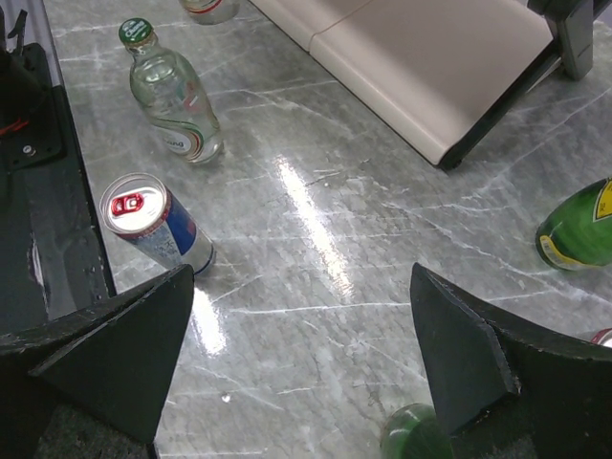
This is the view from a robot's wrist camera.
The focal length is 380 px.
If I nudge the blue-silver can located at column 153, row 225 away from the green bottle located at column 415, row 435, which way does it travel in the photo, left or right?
left
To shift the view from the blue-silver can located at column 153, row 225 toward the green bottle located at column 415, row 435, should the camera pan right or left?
right
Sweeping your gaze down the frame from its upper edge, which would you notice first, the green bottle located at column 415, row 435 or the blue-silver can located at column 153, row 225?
the blue-silver can
